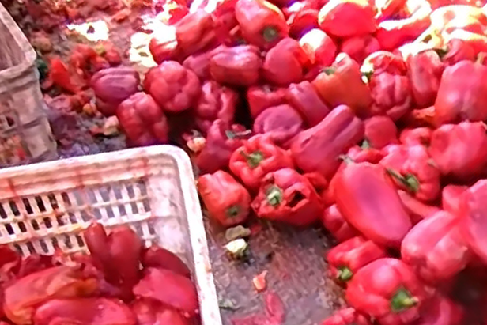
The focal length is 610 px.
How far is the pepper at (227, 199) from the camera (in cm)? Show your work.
Edges: (216, 171), (239, 225)
Physical size ≈ 8.4 cm
Size in the image = sqrt((239 - 216)^2 + (225 - 171)^2) = 59 px
Depth = focal length * physical size / size in the image = 610 * 8.4 / 59 = 86.8 cm
